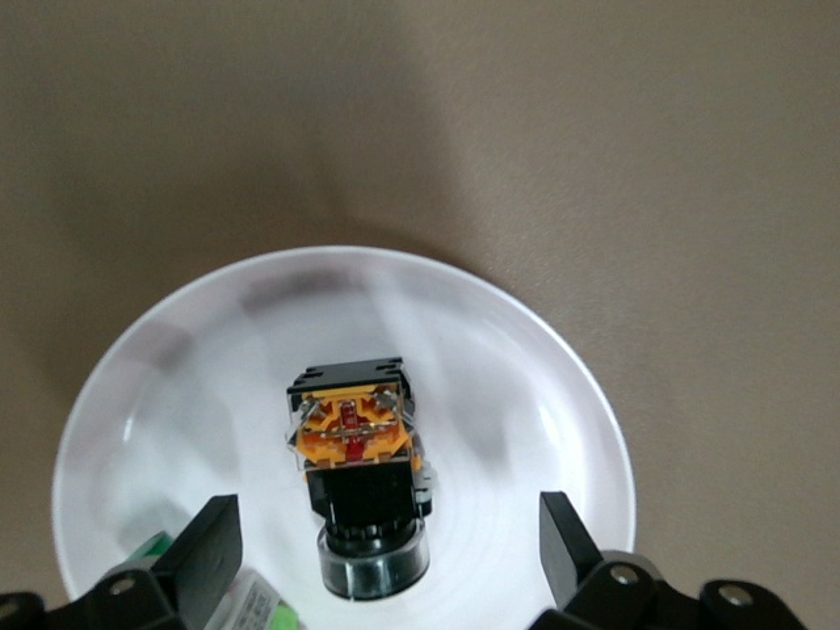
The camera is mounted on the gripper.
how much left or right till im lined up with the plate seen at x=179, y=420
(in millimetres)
From here, 68 mm left.
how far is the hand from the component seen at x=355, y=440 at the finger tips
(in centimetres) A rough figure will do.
4 cm from the fingertips.
